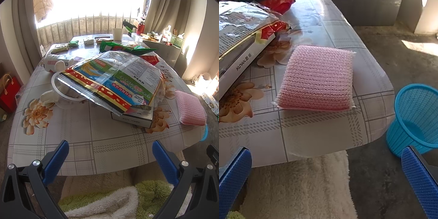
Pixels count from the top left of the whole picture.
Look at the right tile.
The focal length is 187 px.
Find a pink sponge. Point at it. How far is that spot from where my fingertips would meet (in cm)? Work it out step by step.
Where the fingertips would meet: pixel (328, 149), depth ~ 12.9 cm
Pink sponge: pixel (319, 80), depth ~ 20.1 cm
Ahead = object depth - fingertip depth = 20.1 - 12.9 = 7.2 cm
Right of the fingertips ~ -0.9 cm
Down from the fingertips ~ -5.5 cm
Total distance = sqrt(ahead**2 + right**2 + down**2) = sqrt(7.2**2 + (-0.9)**2 + (-5.5)**2) = 9.1 cm
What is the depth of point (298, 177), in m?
0.233
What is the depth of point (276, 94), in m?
0.222
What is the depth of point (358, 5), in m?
1.127
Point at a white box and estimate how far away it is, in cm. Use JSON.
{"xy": [223, 87], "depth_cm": 20.0}
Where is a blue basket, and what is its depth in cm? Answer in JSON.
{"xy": [425, 117], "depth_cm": 69.2}
